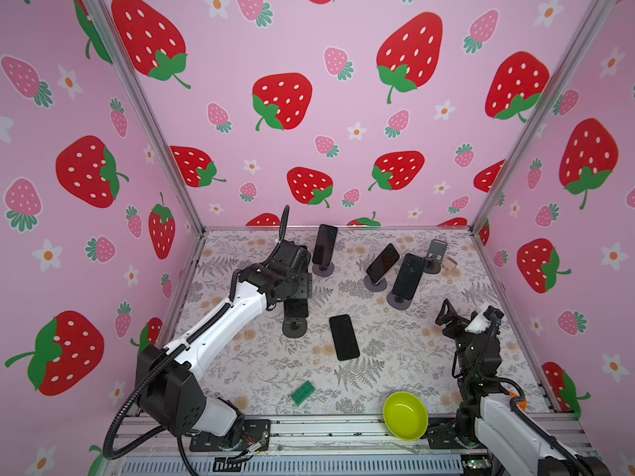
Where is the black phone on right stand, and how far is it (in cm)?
(409, 274), 93.8 cm
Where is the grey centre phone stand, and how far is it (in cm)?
(374, 288), 103.9 cm
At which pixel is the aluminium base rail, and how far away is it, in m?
(254, 445), 0.720 m
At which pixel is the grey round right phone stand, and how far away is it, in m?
(401, 304), 1.003 m
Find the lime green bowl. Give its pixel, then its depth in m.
(406, 417), 0.777 m
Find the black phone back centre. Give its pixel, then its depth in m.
(324, 248), 1.133 m
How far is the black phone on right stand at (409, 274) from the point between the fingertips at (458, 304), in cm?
17.1
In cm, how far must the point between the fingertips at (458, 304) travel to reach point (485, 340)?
19.3
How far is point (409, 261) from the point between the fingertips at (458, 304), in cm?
19.4
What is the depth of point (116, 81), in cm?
78.9
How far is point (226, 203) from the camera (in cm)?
117.1
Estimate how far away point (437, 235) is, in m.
1.215
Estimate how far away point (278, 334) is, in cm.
93.4
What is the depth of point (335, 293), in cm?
103.8
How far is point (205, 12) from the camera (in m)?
0.718
